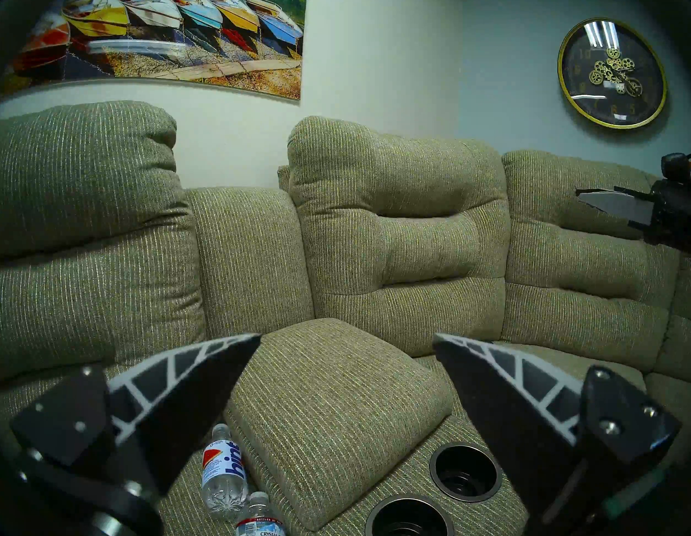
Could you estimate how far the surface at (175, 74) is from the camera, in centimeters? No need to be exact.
The depth of the surface at (175, 74) is 67cm.
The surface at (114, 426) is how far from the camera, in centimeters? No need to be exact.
Looking through the camera, the surface at (114, 426) is about 5cm away.
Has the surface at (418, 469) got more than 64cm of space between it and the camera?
No.
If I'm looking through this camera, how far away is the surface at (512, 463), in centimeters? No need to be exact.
Seen from the camera, the surface at (512, 463) lies at a depth of 6cm.
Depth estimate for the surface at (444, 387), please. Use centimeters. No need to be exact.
The distance from the camera to the surface at (444, 387) is 46cm.
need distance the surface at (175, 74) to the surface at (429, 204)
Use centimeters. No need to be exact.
Taking depth into account, the surface at (175, 74) and the surface at (429, 204) are 86cm apart.
